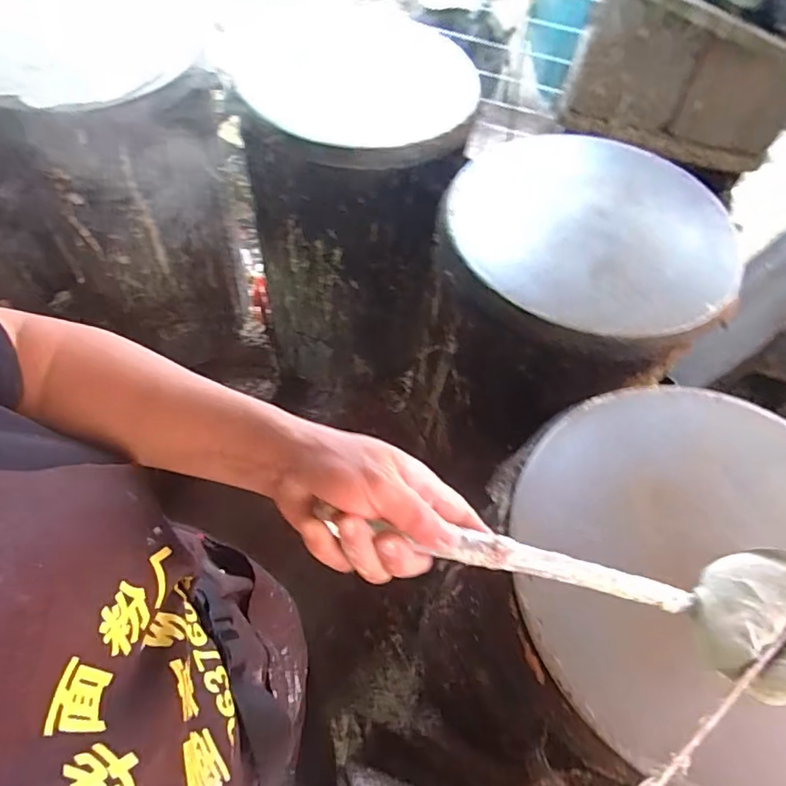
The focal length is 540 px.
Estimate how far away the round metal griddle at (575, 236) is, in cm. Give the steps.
Edges: (445, 200), (743, 273)
Actual span ≈ 40.7 cm
Span in the image = √((743 − 445)² + (273 − 200)²) = 307 px
Distance = focal length × actual span ÷ span in the image = 540 × 40.7 ÷ 307 = 71.6 cm
